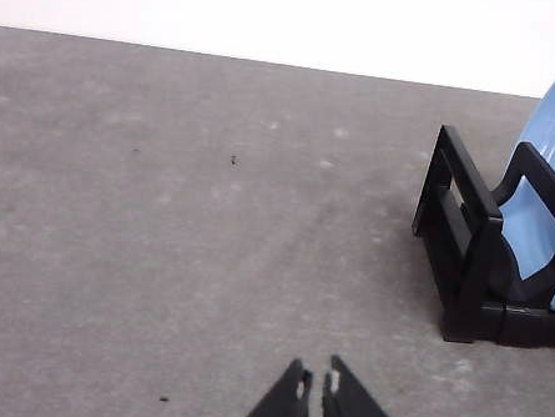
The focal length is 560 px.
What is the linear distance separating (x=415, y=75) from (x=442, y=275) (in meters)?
0.426

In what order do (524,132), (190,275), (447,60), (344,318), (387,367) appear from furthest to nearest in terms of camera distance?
(447,60) > (524,132) > (190,275) > (344,318) > (387,367)

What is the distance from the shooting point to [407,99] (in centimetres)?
65.5

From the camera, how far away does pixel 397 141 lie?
1.772ft

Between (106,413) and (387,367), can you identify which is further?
(387,367)

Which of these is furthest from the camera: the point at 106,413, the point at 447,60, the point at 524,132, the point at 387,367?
the point at 447,60

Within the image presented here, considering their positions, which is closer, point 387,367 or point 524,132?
point 387,367

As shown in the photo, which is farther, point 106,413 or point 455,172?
point 455,172

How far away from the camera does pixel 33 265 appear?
0.326 meters

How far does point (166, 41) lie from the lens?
709 mm

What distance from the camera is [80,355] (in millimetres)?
271

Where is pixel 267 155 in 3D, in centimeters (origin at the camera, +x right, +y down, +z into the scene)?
(-0.8, -4.5, 48.3)

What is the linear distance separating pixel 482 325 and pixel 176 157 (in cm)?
27.0

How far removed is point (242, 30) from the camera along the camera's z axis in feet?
2.280

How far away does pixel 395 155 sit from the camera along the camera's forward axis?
1.682 feet

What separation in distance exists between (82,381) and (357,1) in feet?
1.800

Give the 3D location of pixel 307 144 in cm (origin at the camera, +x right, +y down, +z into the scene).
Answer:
(2.7, -5.8, 51.3)

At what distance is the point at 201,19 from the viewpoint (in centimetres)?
69.2

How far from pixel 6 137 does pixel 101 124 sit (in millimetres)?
74

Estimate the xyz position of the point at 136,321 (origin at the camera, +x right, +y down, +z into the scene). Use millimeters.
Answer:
(-72, 58, 293)

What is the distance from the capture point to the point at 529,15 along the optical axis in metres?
0.660

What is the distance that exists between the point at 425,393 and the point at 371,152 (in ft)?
0.925

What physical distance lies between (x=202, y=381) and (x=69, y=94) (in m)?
0.376
